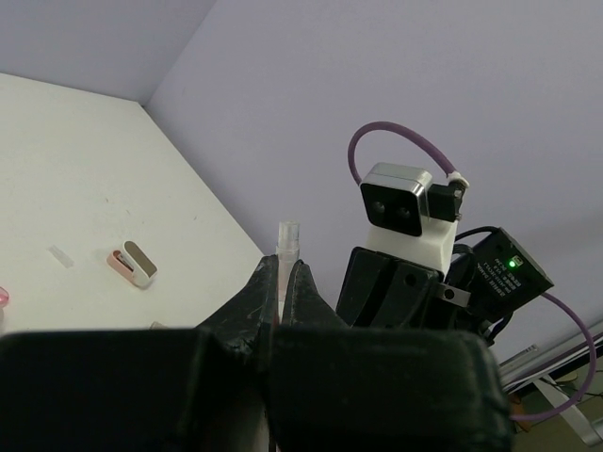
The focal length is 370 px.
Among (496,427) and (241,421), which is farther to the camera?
(241,421)

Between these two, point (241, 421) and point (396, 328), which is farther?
point (396, 328)

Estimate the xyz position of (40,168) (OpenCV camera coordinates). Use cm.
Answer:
(-38.7, -9.1, 54.3)

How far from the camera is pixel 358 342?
3.4 centimetres

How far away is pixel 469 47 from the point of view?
2.173 feet

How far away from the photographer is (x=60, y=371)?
0.032m

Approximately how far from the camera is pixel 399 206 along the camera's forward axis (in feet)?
0.775

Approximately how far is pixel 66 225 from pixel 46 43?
1.219 feet

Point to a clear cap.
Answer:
(287, 237)

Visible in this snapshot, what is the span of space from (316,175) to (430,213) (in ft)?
1.887

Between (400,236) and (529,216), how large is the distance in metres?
0.548

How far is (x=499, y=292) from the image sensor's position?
271 millimetres

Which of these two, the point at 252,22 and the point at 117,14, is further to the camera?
the point at 252,22

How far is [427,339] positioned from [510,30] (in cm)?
78.3

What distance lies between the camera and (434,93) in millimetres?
695

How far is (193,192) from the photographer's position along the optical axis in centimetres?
80.3

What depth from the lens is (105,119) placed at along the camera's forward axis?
751 millimetres

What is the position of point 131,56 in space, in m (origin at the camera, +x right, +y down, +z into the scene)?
(-0.363, -0.371, 0.783)
